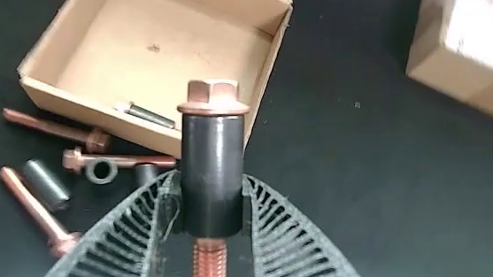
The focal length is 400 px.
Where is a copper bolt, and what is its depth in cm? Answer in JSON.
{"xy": [95, 140], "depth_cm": 28.2}
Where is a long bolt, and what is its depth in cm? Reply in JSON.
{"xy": [75, 159], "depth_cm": 27.2}
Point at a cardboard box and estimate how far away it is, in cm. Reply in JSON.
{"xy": [154, 19], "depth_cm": 35.0}
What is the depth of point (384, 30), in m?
0.399
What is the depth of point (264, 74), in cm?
32.5
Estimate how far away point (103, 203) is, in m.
0.277
